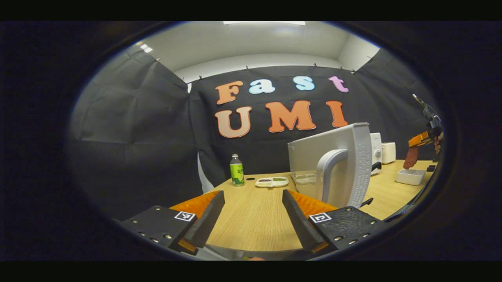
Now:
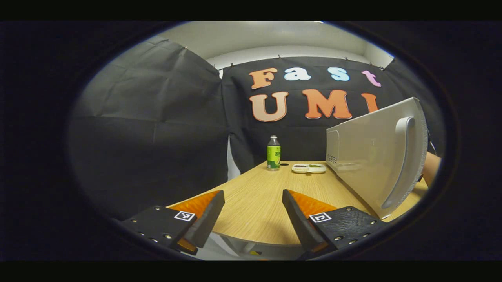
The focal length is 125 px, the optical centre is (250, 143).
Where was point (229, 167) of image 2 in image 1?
[202, 181]
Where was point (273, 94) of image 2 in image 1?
[237, 110]
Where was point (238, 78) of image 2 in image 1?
[205, 93]
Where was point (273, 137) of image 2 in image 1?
[234, 155]
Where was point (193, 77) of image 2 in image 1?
[161, 95]
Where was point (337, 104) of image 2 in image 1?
[301, 116]
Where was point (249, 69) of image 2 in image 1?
[216, 83]
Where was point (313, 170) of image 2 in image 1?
[275, 185]
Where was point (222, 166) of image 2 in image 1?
[195, 181]
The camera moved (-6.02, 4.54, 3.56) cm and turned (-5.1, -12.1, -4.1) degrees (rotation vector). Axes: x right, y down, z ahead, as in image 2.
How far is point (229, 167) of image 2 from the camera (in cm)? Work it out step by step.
Match in image 1: (202, 181)
Lens distortion: too large to triangulate
Depth ≈ 110.6 cm
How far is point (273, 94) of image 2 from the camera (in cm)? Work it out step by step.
Match in image 1: (237, 110)
Lens distortion: too large to triangulate
Depth ≈ 98.5 cm
